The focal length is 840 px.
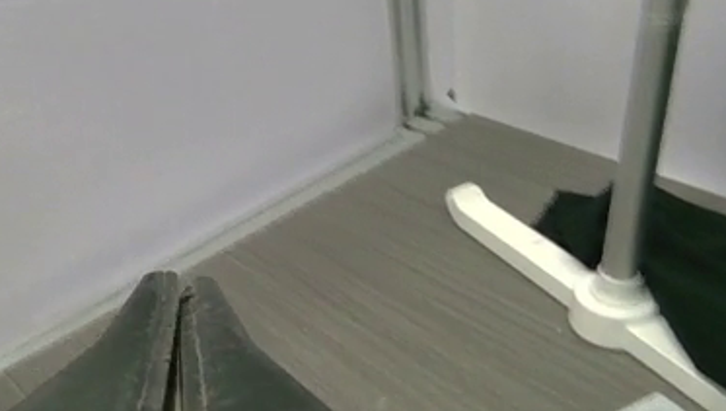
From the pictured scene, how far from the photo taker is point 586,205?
74.9cm

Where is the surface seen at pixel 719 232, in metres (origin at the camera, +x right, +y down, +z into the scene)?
(0.264, 0.020, 0.704)

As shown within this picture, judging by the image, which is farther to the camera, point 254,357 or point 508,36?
point 508,36

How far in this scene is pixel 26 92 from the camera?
0.687 m

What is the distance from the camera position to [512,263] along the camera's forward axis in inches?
28.51

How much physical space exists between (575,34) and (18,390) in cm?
59.9

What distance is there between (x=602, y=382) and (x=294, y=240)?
0.294m

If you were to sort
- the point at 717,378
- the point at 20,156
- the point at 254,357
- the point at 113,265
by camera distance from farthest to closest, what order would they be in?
the point at 113,265
the point at 20,156
the point at 717,378
the point at 254,357

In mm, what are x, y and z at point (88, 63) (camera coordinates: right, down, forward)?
(-244, -127, 719)

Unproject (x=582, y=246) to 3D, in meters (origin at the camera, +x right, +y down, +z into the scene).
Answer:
(0.164, 0.031, 0.696)

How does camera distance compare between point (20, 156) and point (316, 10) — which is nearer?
point (20, 156)

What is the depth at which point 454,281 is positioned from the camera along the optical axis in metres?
0.717

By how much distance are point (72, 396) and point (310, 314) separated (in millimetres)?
613

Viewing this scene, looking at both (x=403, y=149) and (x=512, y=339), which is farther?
(x=403, y=149)

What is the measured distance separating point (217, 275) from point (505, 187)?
0.283m

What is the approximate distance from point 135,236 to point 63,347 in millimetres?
158

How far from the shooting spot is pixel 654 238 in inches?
26.03

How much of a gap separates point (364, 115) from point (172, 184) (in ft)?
0.857

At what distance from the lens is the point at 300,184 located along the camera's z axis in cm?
93.0

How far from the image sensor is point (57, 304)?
785 mm

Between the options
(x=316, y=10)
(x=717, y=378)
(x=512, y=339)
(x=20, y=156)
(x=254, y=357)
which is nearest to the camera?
(x=254, y=357)

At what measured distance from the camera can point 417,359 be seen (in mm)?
642

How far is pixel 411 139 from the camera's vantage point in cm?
94.4
